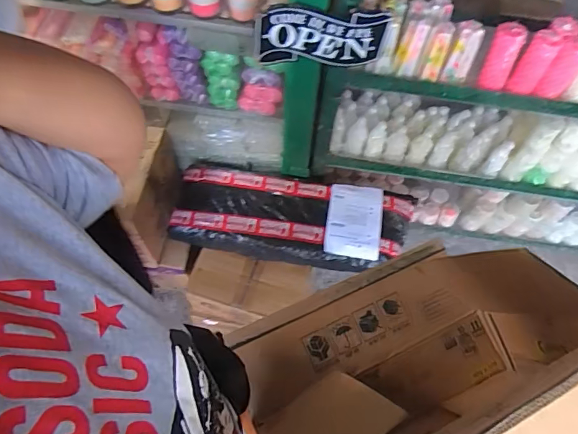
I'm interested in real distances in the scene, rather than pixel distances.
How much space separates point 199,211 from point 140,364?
36.63 inches

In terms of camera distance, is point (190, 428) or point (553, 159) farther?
point (553, 159)

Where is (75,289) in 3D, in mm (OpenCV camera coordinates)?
(-133, 45, 274)

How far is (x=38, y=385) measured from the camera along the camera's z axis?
21.9cm

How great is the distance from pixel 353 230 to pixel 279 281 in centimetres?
24.5

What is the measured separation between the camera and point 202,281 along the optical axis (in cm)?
119.4

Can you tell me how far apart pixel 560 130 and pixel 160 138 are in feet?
3.154

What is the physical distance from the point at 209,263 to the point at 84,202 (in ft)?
2.897

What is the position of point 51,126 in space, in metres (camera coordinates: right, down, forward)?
(-0.159, -0.061, 0.295)

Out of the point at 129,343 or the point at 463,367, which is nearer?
the point at 129,343

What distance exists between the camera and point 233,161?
50.16 inches

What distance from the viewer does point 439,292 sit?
81.3 cm

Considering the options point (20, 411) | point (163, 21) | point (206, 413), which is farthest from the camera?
point (163, 21)

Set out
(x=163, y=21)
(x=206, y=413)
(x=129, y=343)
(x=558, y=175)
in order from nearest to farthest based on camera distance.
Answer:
(x=129, y=343), (x=206, y=413), (x=163, y=21), (x=558, y=175)

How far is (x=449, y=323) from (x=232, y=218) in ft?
1.998

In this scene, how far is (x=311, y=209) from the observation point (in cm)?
119.0

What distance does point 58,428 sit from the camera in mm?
213

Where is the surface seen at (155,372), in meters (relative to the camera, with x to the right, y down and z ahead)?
(-0.085, 0.099, 0.281)

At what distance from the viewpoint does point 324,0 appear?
782 mm

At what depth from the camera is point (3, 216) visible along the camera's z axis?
10.52 inches

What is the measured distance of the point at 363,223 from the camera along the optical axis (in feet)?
3.841

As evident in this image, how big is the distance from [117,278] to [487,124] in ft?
3.523

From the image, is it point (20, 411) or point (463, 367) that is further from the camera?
point (463, 367)
